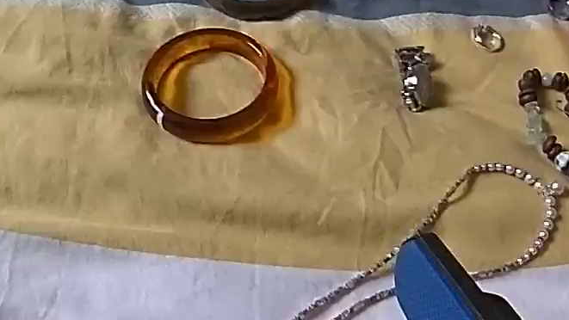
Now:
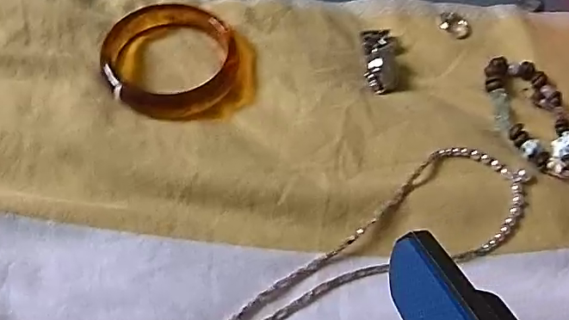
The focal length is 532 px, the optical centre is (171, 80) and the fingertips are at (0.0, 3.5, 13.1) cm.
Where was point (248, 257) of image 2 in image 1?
[288, 277]
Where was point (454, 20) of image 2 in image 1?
[488, 33]
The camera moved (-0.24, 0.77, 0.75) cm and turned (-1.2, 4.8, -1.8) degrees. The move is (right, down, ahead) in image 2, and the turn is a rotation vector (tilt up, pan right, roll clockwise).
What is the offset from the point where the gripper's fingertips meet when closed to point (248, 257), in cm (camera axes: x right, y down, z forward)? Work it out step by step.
Same point in image 1: (288, 277)
Lens distortion: too large to triangulate
Estimated depth: about 21.4 cm
Right of the camera: about 3.3 cm
Down from the camera: about 7.5 cm
Offset = (right, down, depth) - fingertips = (3.3, 7.5, 21.4) - (0.0, 3.5, 13.1) = (3.3, 4.0, 8.3) cm
Between the fingers? no
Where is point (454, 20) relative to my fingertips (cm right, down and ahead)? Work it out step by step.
Same point in image 1: (488, 33)
Lens distortion: too large to triangulate
Estimated depth: about 29.7 cm
Right of the camera: about 17.7 cm
Down from the camera: about -3.8 cm
Offset = (right, down, depth) - fingertips = (17.7, -3.8, 29.7) - (0.0, 3.5, 13.1) = (17.7, -7.3, 16.6) cm
Between the fingers? no
